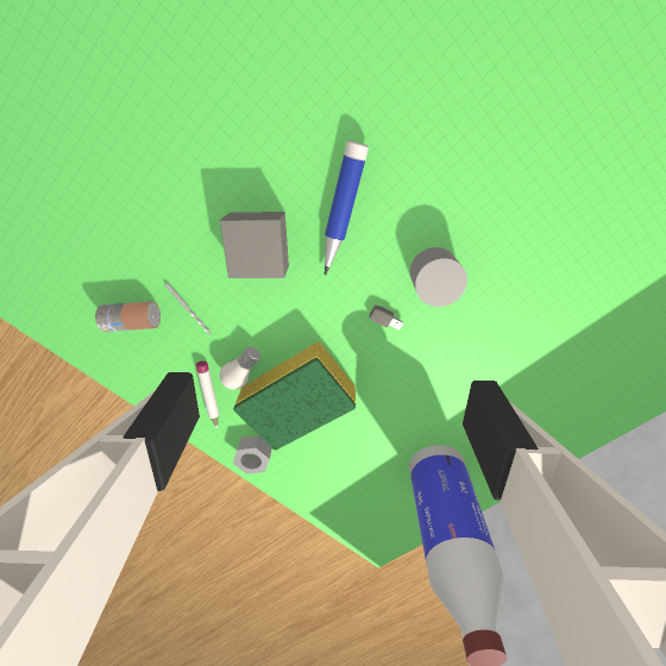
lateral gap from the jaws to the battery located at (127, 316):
19.2 centimetres to the left.
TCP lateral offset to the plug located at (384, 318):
4.6 centimetres to the right.
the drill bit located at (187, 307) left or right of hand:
Left.
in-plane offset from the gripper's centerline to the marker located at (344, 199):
0.6 centimetres to the right, 1.9 centimetres up.
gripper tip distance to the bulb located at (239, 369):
29.1 centimetres.
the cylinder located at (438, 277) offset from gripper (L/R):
8.5 centimetres to the right.
